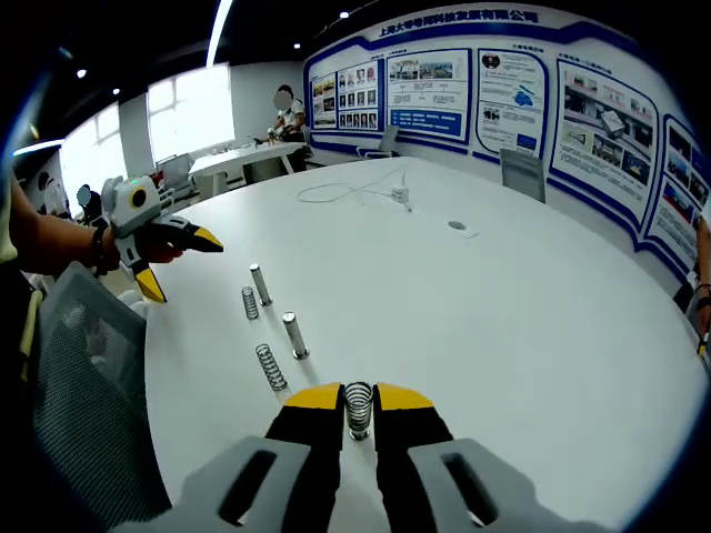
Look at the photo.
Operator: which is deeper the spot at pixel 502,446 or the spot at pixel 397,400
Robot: The spot at pixel 502,446
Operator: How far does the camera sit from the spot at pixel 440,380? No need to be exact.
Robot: 20 cm
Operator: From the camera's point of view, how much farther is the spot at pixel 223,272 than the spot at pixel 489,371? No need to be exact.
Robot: 14 cm
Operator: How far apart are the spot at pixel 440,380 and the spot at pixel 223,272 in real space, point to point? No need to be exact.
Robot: 35 cm
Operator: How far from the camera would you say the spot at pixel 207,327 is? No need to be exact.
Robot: 25 cm
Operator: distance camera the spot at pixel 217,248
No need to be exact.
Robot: 25 cm
